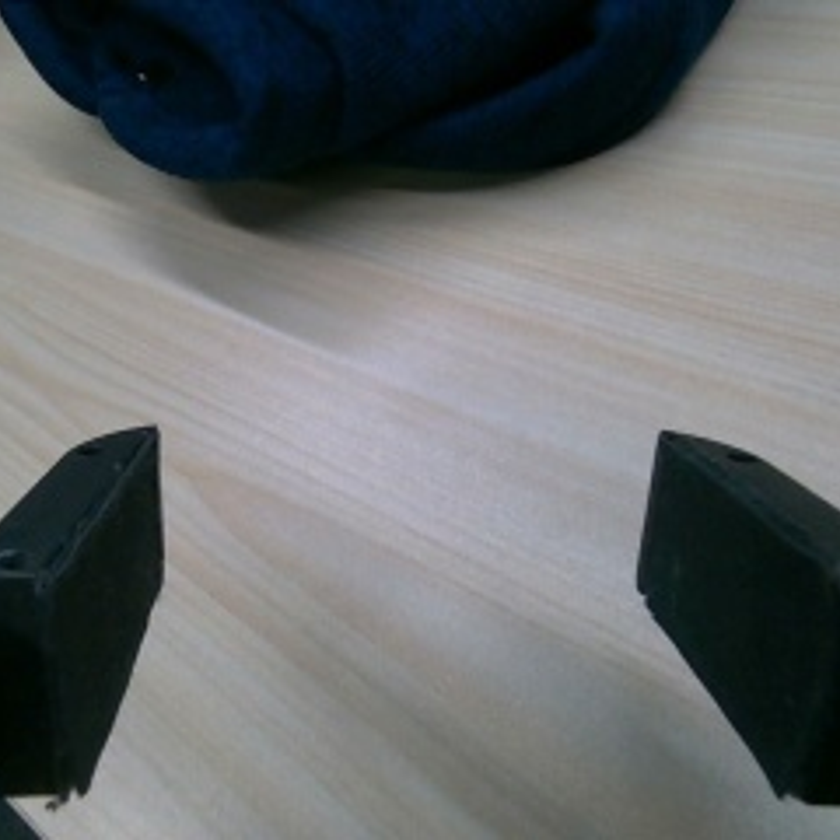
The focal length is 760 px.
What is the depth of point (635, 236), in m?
0.17
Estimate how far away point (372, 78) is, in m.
0.17
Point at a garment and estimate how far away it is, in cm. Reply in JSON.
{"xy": [376, 82], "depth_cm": 16.9}
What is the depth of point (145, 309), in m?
0.20
